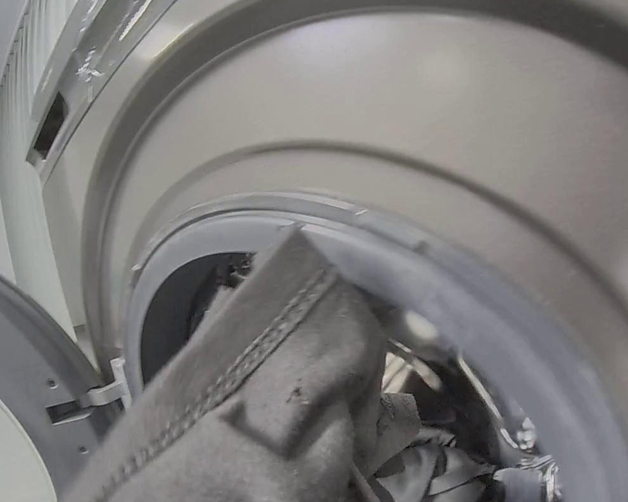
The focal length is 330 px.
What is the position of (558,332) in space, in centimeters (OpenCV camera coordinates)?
(6.4, 2.0, 7.3)

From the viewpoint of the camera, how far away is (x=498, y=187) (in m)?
0.08

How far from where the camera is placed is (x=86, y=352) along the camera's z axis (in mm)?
266

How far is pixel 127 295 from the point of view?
0.20 m

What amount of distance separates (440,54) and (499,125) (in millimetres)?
23

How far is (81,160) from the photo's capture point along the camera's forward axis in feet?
0.67

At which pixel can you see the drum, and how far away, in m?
[446,491], 0.258 m

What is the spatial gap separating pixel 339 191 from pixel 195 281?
0.14m

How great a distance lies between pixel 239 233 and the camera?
0.13 meters

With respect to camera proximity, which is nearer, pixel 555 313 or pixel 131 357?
pixel 555 313

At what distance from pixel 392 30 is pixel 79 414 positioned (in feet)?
1.10

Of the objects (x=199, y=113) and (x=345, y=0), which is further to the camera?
(x=199, y=113)

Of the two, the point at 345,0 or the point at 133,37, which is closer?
the point at 345,0

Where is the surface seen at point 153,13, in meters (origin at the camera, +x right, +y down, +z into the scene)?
(-0.074, -0.113, 0.125)

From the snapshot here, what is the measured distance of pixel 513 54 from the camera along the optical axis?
65mm

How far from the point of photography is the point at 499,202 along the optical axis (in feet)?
0.26

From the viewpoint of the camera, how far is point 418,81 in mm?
81

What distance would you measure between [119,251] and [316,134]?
6.86 inches
